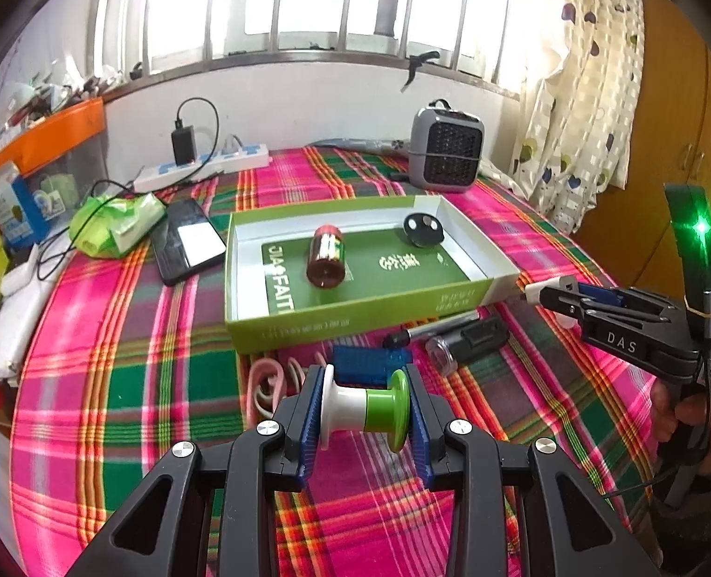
which is deeper the spot at pixel column 175, row 390 or the white-and-green spool at column 362, row 408
A: the white-and-green spool at column 362, row 408
B: the spot at pixel column 175, row 390
B
Kindly provide the distance between the spot at pixel column 551, row 398 and the white-and-green spool at column 362, row 408.
A: 37.3 centimetres
B: 3.8 centimetres
C: 17.5 centimetres
D: 8.2 centimetres
C
When you look at this photo, can you tell me which of the two, the spot at pixel column 480, row 200 or the spot at pixel column 551, row 398, is positioned farther away from the camera that took it?
A: the spot at pixel column 551, row 398
B: the spot at pixel column 480, row 200
B
Is distance camera to the spot at pixel column 541, row 168 smaller than 30 centimetres?
A: Yes
B: No
B
